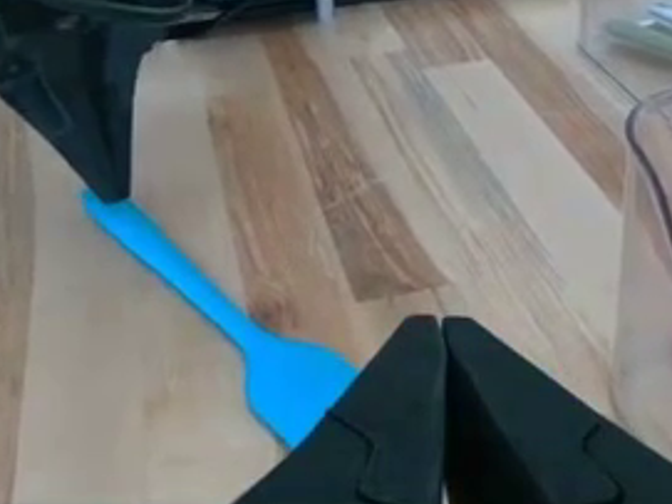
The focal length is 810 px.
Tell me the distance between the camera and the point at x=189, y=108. 18.2 inches
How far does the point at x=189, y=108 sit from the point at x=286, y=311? 7.1 inches
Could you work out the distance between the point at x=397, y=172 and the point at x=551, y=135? 3.5 inches
